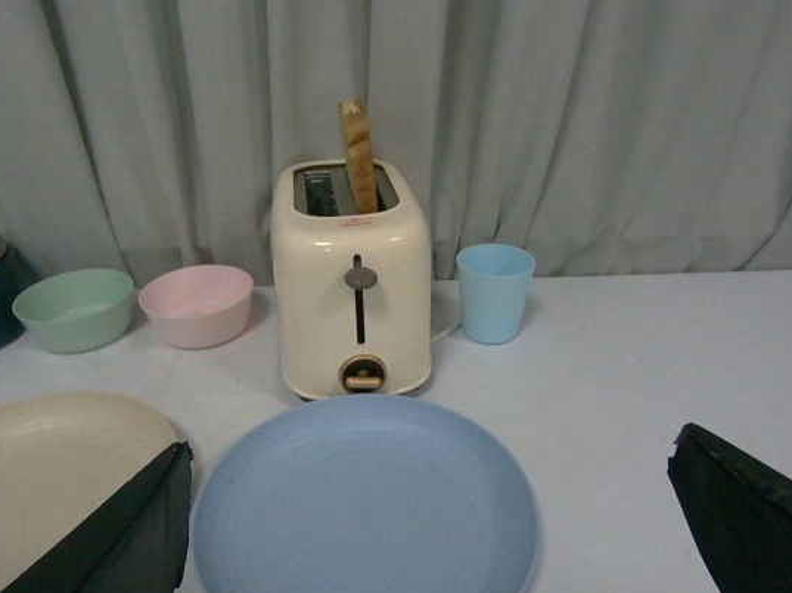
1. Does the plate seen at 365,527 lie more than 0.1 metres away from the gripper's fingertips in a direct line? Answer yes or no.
yes
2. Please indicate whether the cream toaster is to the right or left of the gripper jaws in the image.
left
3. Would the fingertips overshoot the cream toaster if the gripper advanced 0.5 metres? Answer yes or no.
yes
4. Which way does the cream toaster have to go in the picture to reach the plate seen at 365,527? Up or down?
down
